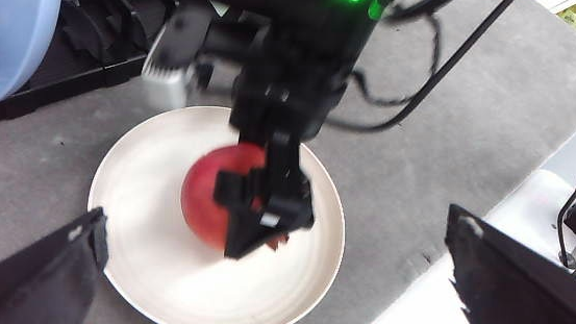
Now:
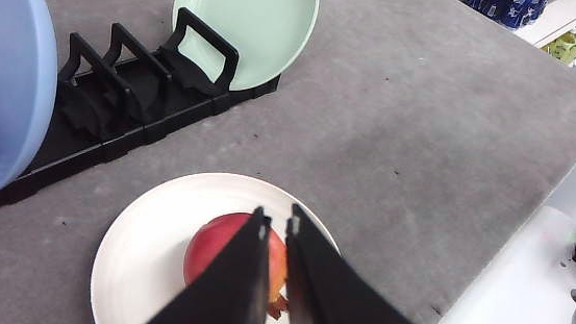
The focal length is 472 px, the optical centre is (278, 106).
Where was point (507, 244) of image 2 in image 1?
[502, 202]
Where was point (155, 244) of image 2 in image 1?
[154, 171]
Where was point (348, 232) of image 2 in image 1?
[346, 177]
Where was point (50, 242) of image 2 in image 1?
[48, 160]
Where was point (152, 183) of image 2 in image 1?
[153, 112]
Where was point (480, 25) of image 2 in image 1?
out of view
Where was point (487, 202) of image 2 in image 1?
[486, 160]
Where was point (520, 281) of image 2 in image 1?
hidden
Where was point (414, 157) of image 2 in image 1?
[417, 111]
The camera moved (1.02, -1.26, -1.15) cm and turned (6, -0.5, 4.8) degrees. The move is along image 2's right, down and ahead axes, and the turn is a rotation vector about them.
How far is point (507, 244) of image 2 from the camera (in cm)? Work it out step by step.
In image 1: (502, 202)
Lens distortion: small
With the camera's turn undone = (502, 202) rotated by (-6, 0.5, -4.8) degrees = (522, 235)
Disparity in x = 522 - 507 = 15 px
Pixels from centre = 522 - 278 = 244 px
Depth = (focal length * move right - pixels from centre * move ahead) / disparity = (472 * 1.02 - 244 * (-1.15)) / 15 = (481.44 - (-280.6)) / 15 = 762.04 / 15 = 50.8 cm
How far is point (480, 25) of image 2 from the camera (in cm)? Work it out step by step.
In image 1: out of view, so can't triangulate
Estimated depth: about 91.6 cm
